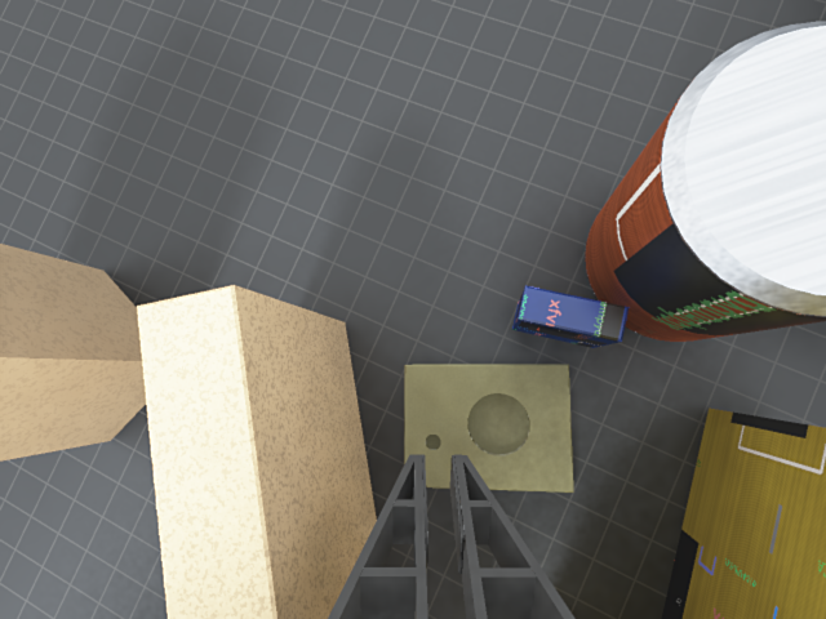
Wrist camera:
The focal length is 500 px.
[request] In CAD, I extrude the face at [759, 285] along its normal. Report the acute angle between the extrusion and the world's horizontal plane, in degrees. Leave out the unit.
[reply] 45
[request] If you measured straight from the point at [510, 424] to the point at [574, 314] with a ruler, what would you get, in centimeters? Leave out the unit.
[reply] 6.8
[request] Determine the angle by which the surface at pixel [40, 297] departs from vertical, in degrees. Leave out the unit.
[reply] 0
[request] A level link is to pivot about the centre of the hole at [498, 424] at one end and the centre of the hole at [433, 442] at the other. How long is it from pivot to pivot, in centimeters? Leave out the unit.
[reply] 3.0
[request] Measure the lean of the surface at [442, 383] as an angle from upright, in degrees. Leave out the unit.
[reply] 90
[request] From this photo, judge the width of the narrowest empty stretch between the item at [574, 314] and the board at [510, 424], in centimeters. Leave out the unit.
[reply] 1.0
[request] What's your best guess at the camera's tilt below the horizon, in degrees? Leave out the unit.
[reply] 79
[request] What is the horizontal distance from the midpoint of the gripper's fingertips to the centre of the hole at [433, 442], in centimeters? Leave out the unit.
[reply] 0.8
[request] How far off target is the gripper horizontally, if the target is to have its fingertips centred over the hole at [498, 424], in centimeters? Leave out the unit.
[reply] 2.2
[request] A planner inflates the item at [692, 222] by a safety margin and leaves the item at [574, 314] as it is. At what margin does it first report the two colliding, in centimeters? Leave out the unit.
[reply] 0.5
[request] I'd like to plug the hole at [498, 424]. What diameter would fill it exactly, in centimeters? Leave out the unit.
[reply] 2.7
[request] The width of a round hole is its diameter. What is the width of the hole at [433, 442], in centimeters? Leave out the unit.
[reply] 0.7
